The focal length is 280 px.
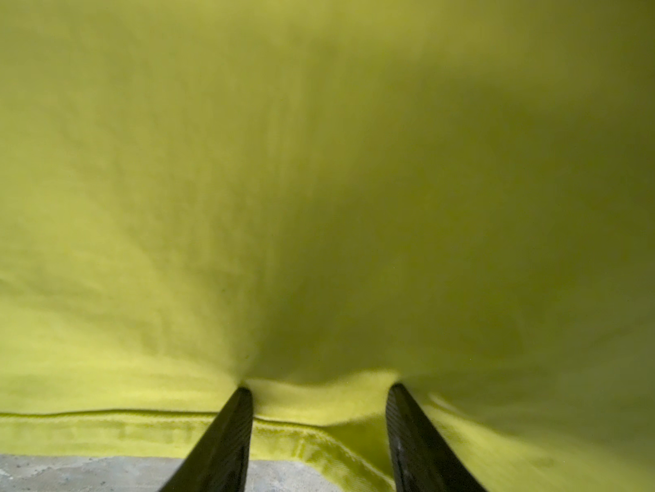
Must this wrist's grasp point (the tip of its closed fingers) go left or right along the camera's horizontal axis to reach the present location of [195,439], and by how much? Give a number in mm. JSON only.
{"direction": "left", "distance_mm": 43}

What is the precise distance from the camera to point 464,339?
0.085 metres

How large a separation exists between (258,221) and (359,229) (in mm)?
24

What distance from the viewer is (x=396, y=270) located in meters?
0.074

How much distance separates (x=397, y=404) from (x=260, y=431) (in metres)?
0.050

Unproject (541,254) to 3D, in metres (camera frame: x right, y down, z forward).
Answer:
(0.055, 0.002, 0.074)

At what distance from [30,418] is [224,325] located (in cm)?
8.2

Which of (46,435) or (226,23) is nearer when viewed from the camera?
(226,23)

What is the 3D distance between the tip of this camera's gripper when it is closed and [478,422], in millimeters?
61

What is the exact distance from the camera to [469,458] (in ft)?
0.400

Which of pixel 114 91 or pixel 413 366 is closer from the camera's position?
pixel 114 91

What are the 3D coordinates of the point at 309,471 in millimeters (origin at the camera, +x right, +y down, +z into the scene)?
(-8, 94, 124)

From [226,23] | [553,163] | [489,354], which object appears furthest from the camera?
[489,354]

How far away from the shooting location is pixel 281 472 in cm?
12.5

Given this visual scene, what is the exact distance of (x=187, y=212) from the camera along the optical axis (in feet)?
0.195

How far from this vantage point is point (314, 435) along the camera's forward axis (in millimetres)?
102

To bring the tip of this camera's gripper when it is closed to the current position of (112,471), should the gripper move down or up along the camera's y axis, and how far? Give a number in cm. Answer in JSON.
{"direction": "down", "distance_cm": 4.5}

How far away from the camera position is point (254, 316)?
0.078 meters

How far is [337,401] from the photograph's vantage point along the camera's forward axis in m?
0.096

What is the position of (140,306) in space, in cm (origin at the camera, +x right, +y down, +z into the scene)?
(-5.1, 1.5, 7.2)

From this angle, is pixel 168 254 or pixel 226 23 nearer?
pixel 226 23

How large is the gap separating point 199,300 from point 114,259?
0.86 inches

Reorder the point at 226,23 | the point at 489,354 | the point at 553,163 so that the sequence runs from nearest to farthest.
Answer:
the point at 226,23, the point at 553,163, the point at 489,354

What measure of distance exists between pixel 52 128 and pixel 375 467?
5.08 inches

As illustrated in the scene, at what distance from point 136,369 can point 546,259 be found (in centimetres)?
12.2

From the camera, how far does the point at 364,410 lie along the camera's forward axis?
0.324ft

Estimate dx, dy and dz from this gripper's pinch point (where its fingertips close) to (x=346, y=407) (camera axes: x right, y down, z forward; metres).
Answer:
(0.011, 0.003, 0.002)
